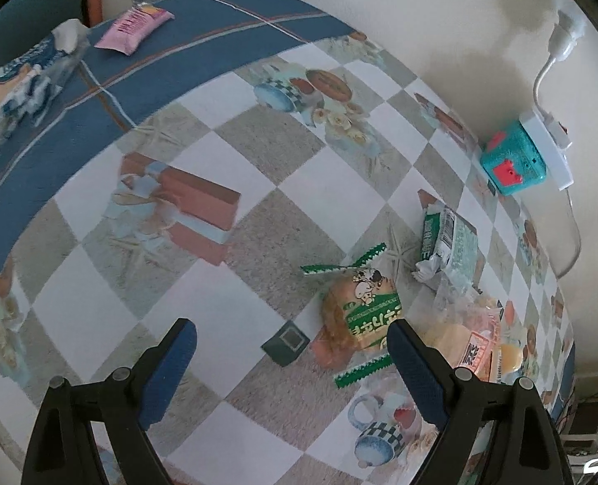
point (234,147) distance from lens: 16.9 centimeters
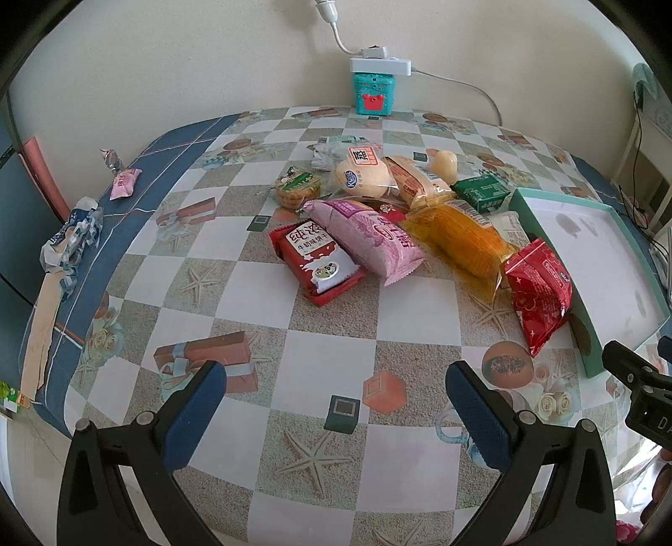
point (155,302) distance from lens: 21.2 centimeters
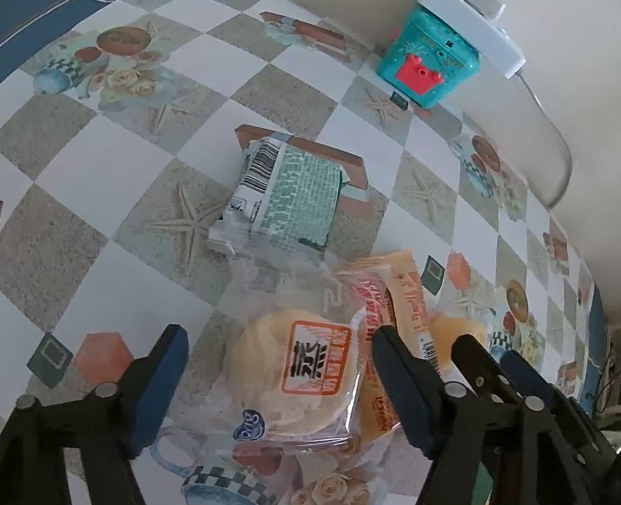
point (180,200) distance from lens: 15.1 centimeters
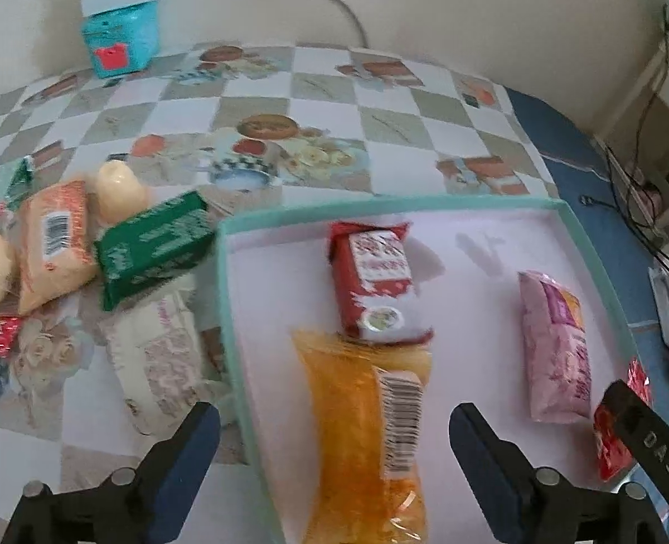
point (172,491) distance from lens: 6.4 centimeters
